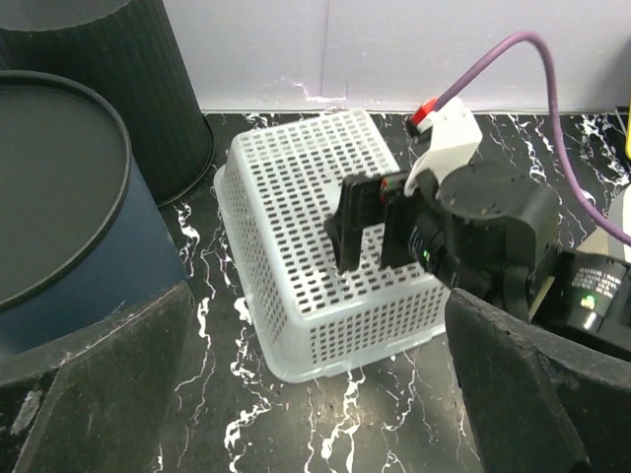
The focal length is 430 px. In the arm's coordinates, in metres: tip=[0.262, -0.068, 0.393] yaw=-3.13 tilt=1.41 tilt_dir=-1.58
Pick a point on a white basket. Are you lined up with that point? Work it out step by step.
White basket: at (334, 320)
Where the gripper would land if lowered straight down: (297, 432)
Error right in the picture: about 0.032 m
Error up in the picture: about 0.089 m
Picture right, in the arm's axes = (cos(yaw), sin(yaw)) = (cos(-3.13), sin(-3.13)) = (-1.000, -0.012)
Picture up, in the arm's axes = (-sin(yaw), cos(yaw)) = (0.012, -1.000)
Move = error right * picture right + error up * picture up = 0.032 * (-1.000, -0.012) + 0.089 * (0.012, -1.000) = (-0.031, -0.089) m
Goal = tip + move = (0.262, -0.068) + (-0.031, -0.089) = (0.231, -0.157) m
Distance to move = sqrt((-0.031)^2 + (-0.089)^2) = 0.094 m
Lined up (within 0.02 m)? 0.094 >= 0.02, so no
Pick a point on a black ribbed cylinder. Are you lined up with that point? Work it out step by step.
Black ribbed cylinder: at (96, 41)
Where the gripper would land if lowered straight down: (297, 432)
Error right in the picture: about -0.208 m
Error up in the picture: about 0.311 m
Picture right, in the arm's axes = (cos(yaw), sin(yaw)) = (cos(-3.13), sin(-3.13)) = (-1.000, -0.012)
Picture up, in the arm's axes = (-sin(yaw), cos(yaw)) = (0.012, -1.000)
Move = error right * picture right + error up * picture up = -0.208 * (-1.000, -0.012) + 0.311 * (0.012, -1.000) = (0.212, -0.309) m
Goal = tip + move = (0.262, -0.068) + (0.212, -0.309) = (0.474, -0.377) m
Distance to move = sqrt(0.212^2 + (-0.309)^2) = 0.375 m
Lined up (within 0.02 m)? 0.375 >= 0.02, so no
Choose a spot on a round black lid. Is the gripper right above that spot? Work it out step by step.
Round black lid: at (21, 142)
Where the gripper would land if lowered straight down: (297, 432)
Error right in the picture: about -0.236 m
Error up in the picture: about 0.184 m
Picture right, in the arm's axes = (cos(yaw), sin(yaw)) = (cos(-3.13), sin(-3.13)) = (-1.000, -0.012)
Picture up, in the arm's axes = (-sin(yaw), cos(yaw)) = (0.012, -1.000)
Move = error right * picture right + error up * picture up = -0.236 * (-1.000, -0.012) + 0.184 * (0.012, -1.000) = (0.238, -0.181) m
Goal = tip + move = (0.262, -0.068) + (0.238, -0.181) = (0.500, -0.249) m
Distance to move = sqrt(0.238^2 + (-0.181)^2) = 0.299 m
Lined up (within 0.02 m)? 0.299 >= 0.02, so no
